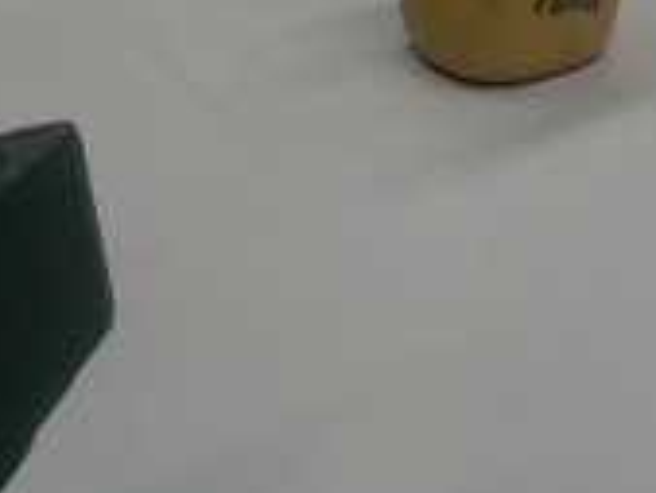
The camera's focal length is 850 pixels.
i need the depth for the point at (192, 25)
Answer:
35.7 cm.
Of the two, the point at (421, 234) and the point at (172, 479), which one is farther back?
Answer:
The point at (421, 234).
Who's farther from the camera here, the point at (281, 126) or the point at (502, 331)?
Answer:
The point at (281, 126).
For this image, determine the depth of the point at (487, 188).
Answer:
25.2 cm.
Please tell me the depth of the point at (374, 196) as seen from the camera.
Answer:
25.1 cm.
